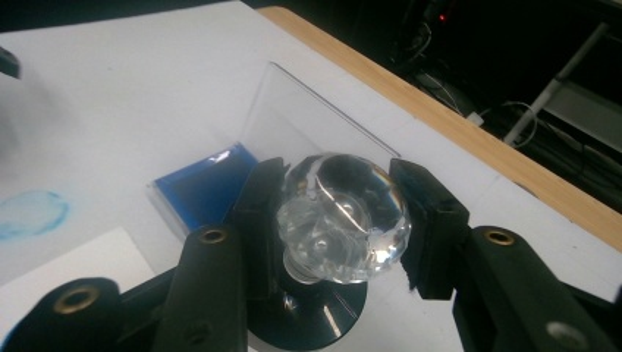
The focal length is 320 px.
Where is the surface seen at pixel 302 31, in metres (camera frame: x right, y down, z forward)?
(-0.013, -0.258, 0.569)

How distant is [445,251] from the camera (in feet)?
0.254

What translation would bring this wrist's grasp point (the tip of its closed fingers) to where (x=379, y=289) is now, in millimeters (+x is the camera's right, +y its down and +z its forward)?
(44, 80, 130)

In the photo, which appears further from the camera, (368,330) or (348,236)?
(368,330)

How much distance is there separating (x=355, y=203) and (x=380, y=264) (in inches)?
0.66

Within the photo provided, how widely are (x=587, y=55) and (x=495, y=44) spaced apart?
15.91 inches

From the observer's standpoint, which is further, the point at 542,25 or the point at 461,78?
the point at 461,78

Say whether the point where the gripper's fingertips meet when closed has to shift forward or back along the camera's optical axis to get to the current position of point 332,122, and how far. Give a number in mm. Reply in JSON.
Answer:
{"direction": "forward", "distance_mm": 134}

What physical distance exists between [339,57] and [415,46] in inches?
57.89

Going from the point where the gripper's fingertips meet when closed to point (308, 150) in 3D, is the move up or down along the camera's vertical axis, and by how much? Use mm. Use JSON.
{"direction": "up", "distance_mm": 28}

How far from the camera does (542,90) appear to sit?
140.2cm

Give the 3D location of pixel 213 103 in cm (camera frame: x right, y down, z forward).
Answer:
(-11.0, -8.3, 36.3)

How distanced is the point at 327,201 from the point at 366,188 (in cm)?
1.1

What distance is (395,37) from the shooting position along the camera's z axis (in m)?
1.521

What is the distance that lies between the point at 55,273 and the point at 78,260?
14 millimetres

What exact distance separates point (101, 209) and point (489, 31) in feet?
6.025

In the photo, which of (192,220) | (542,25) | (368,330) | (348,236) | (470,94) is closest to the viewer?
(348,236)

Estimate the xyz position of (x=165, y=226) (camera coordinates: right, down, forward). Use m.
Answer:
(-0.114, 0.040, 0.250)

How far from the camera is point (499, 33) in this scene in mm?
1520

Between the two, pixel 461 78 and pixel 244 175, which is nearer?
pixel 244 175

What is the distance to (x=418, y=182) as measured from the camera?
0.288 feet

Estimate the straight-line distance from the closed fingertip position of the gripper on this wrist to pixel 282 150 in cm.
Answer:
18.4

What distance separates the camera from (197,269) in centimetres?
6.1

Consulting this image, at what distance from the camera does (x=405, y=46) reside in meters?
1.767

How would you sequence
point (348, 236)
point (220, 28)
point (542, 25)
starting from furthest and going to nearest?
point (542, 25)
point (220, 28)
point (348, 236)

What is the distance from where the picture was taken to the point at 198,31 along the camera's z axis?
1.554 ft

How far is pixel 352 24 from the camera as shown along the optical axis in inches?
55.85
